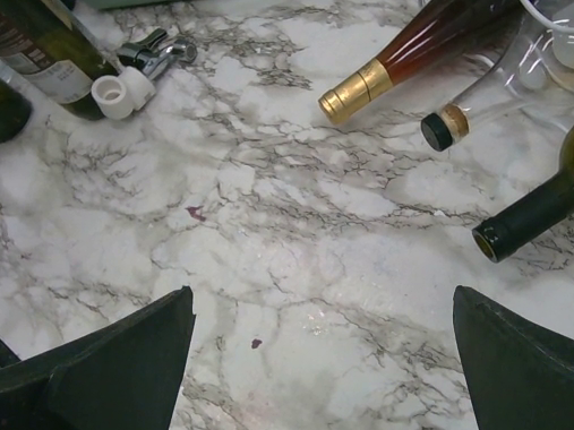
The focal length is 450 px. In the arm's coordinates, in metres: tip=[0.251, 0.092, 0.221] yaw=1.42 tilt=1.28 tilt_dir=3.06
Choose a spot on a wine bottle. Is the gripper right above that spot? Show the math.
Wine bottle: pixel (32, 33)
Spot straight below the gripper: (397, 371)
Offset right in the picture ≈ -0.301 m
Offset up in the picture ≈ 0.297 m
Picture right, in the arm's axes = (cos(yaw), sin(yaw)) = (cos(1.42), sin(1.42)) = (0.150, 0.989)
Picture up, in the arm's axes = (-sin(yaw), cos(yaw)) = (-0.989, 0.150)
Move = offset right · picture right + offset up · picture up = -0.301 · (0.150, 0.989) + 0.297 · (-0.989, 0.150) = (-0.339, -0.253) m
Target = tip + move = (0.251, 0.092) + (-0.339, -0.253) = (-0.088, -0.161) m
Length of the move = √((-0.339)² + (-0.253)²) = 0.423 m
Lined up (within 0.02 m)? 0.423 ≥ 0.02, so no
